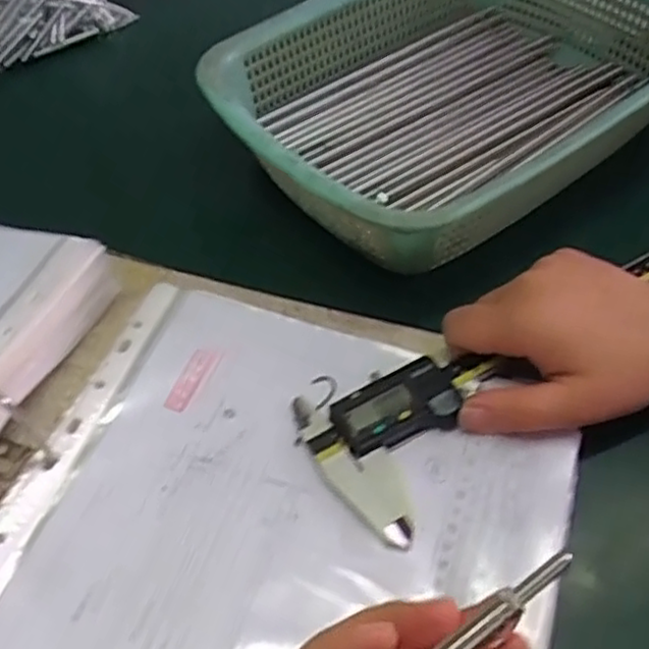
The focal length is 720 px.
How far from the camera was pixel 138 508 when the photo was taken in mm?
336

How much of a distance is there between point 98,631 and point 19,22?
1.506ft

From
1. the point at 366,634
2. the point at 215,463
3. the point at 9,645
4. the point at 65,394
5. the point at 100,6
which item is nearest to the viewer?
the point at 366,634

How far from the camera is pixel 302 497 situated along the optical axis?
331 mm

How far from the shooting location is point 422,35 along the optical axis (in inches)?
21.21

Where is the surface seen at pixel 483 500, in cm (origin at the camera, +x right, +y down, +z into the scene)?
(7.0, 7.7, 32.9)

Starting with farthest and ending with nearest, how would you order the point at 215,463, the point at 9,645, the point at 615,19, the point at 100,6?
the point at 100,6 > the point at 615,19 > the point at 215,463 > the point at 9,645

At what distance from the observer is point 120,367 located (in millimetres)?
376

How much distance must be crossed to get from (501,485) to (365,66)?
0.329m

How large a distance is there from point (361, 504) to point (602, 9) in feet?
1.312

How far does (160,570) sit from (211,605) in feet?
0.090

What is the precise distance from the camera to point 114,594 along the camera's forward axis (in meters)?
0.314

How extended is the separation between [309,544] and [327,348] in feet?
0.324

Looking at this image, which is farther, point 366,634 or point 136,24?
point 136,24

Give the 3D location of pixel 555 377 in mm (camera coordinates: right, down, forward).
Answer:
(107, 24, 337)

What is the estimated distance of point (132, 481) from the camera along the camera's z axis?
1.124 feet

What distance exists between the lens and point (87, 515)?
0.334 metres

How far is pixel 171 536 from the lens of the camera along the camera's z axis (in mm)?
327

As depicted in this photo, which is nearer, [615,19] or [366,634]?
[366,634]

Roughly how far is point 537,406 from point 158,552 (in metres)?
0.180

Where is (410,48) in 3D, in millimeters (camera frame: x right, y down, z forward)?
(66, -213, 536)

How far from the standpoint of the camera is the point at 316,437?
13.62 inches

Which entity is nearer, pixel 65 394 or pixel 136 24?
pixel 65 394
